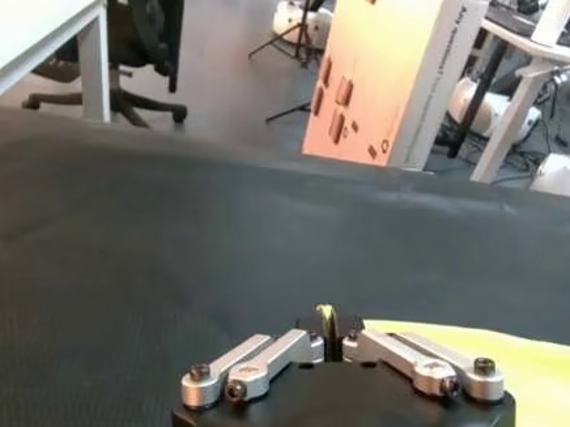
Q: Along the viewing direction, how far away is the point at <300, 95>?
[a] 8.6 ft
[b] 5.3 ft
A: a
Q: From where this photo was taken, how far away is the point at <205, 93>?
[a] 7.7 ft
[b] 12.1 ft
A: a
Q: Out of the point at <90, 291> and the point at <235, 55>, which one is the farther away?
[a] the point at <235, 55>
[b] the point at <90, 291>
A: a
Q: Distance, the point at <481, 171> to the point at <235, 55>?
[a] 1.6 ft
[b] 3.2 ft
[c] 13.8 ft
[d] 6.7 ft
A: d
